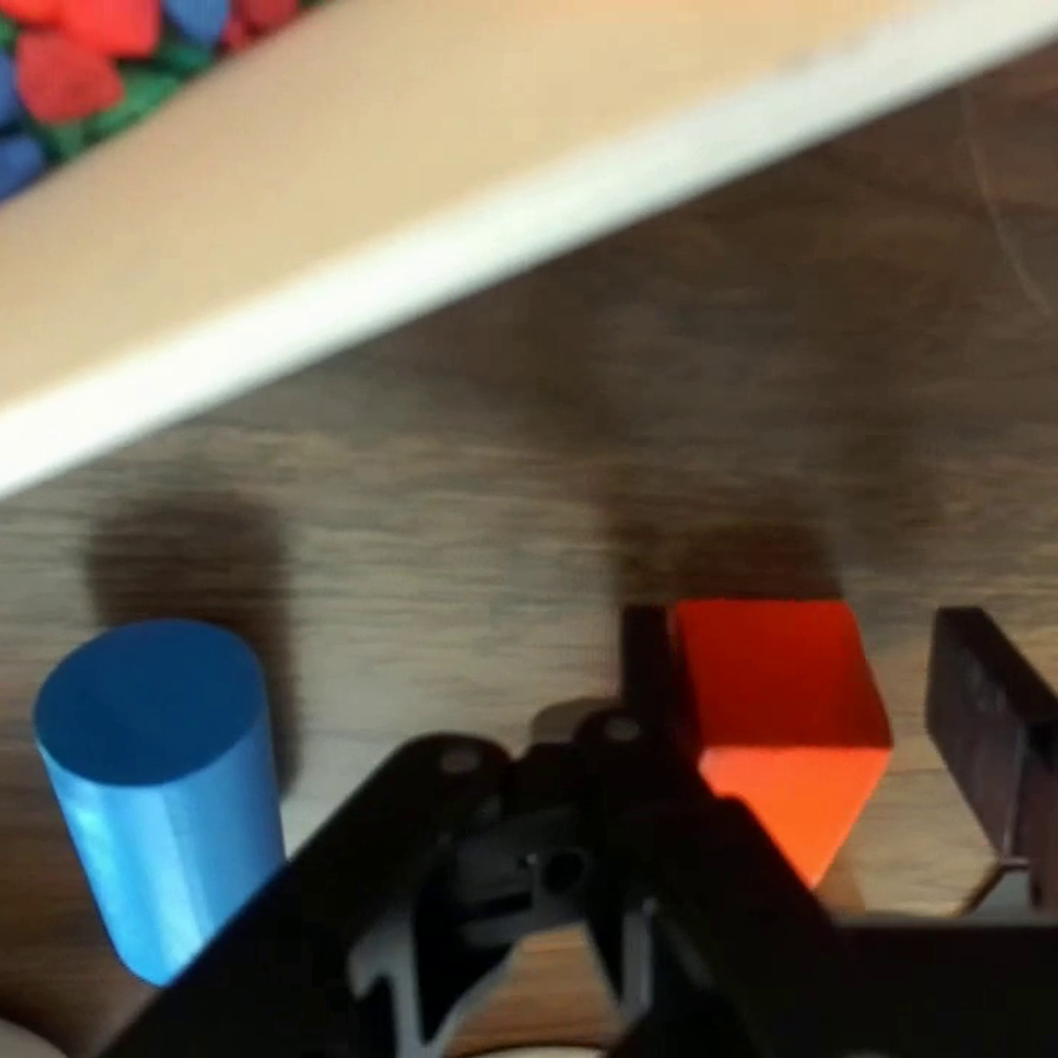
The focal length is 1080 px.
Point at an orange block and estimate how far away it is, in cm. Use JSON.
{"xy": [783, 678], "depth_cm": 15.8}
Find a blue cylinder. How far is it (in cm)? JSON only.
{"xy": [159, 795], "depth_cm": 14.0}
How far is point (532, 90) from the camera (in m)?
0.06
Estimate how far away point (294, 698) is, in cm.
17.6
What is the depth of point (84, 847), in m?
0.15
